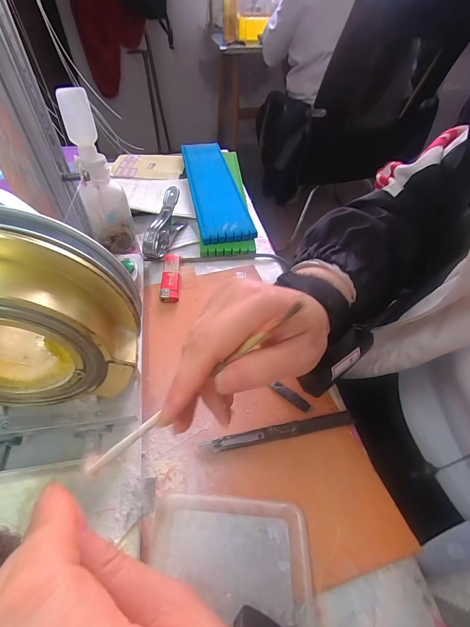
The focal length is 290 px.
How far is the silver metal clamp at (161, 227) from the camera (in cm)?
42.1
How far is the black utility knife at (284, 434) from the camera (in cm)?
25.7
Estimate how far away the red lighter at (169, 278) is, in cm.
38.8
